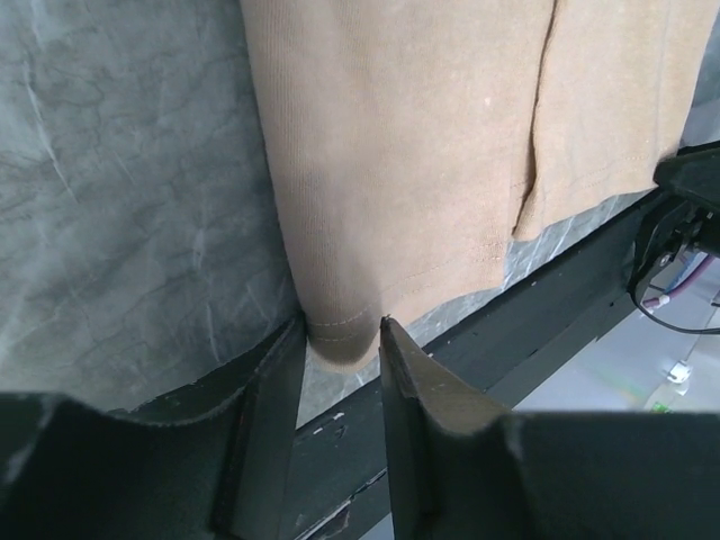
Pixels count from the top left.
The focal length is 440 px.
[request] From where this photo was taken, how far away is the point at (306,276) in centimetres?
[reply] 13.5
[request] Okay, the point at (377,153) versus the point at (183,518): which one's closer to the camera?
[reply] point at (183,518)
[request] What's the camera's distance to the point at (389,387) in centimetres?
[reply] 10.8
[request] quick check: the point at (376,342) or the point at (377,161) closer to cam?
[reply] point at (377,161)
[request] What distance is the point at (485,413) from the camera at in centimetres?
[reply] 7.0
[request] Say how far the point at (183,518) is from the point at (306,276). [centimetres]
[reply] 8.2
